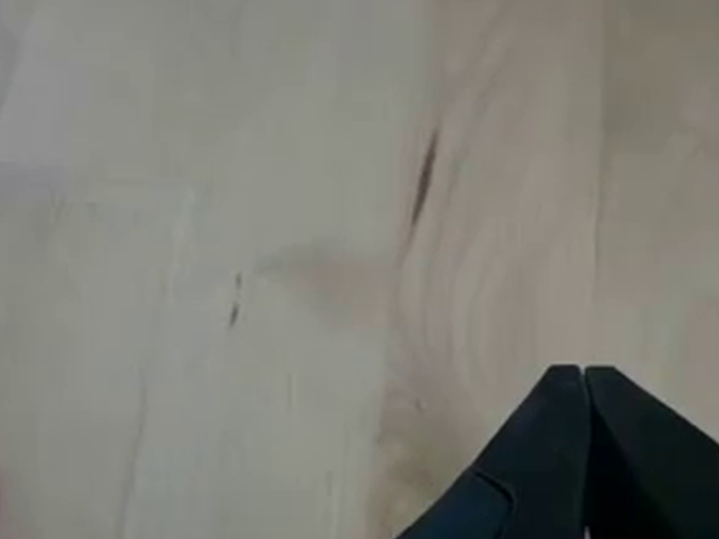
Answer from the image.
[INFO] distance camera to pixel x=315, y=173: 19.3 centimetres
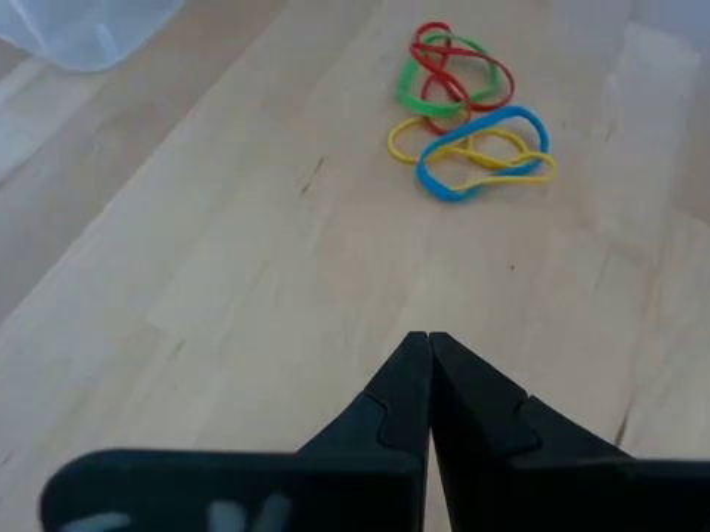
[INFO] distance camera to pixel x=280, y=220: 21.7 centimetres
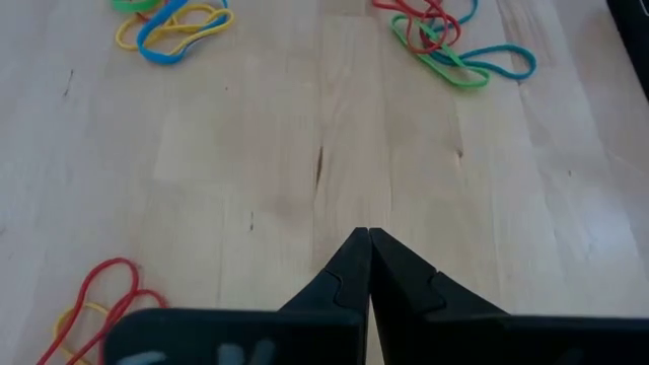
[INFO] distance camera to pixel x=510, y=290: 17.5 centimetres
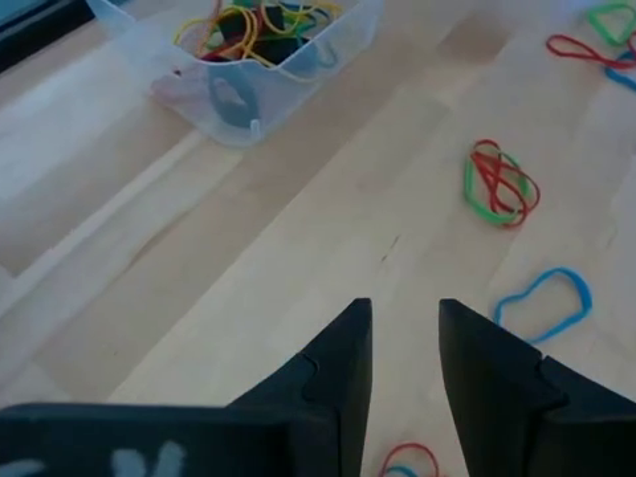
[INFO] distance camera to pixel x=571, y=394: 5.7 centimetres
